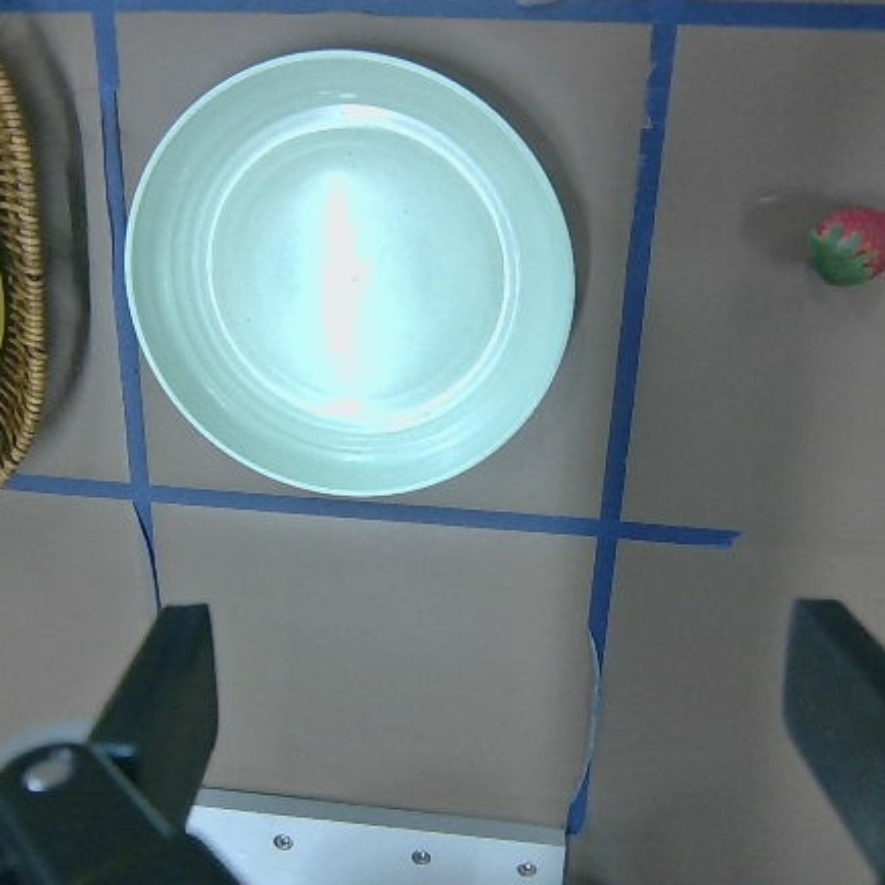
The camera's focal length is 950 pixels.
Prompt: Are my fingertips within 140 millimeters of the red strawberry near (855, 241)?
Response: nope

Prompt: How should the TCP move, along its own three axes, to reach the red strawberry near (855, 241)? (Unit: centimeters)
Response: 15.3 centimeters right, 5.2 centimeters up, 24.1 centimeters forward

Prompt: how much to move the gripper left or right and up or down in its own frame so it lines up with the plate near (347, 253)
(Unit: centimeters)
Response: 5.5 centimeters left, 4.4 centimeters up

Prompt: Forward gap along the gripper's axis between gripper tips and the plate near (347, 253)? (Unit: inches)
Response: 11.1 inches

